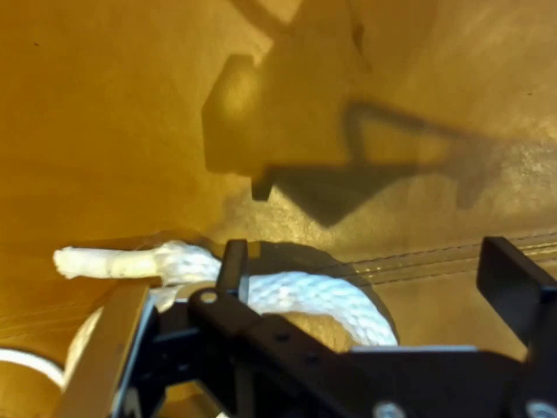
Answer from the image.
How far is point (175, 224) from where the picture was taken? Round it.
around 21 centimetres
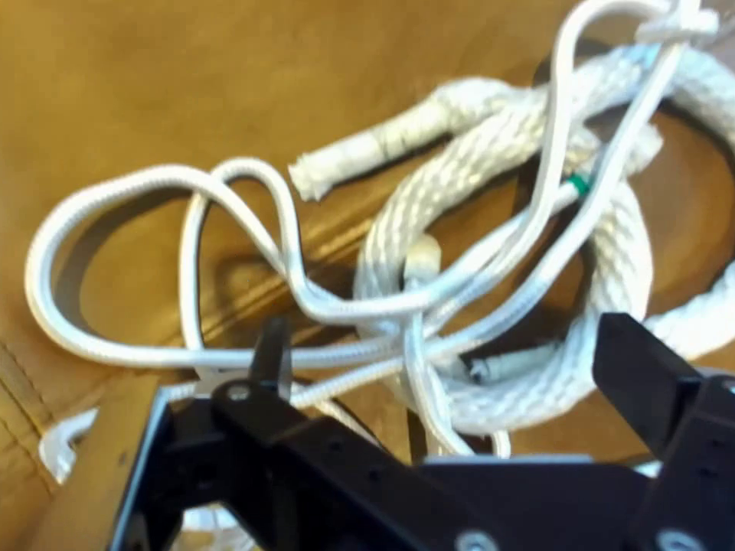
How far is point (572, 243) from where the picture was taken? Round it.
around 19 centimetres
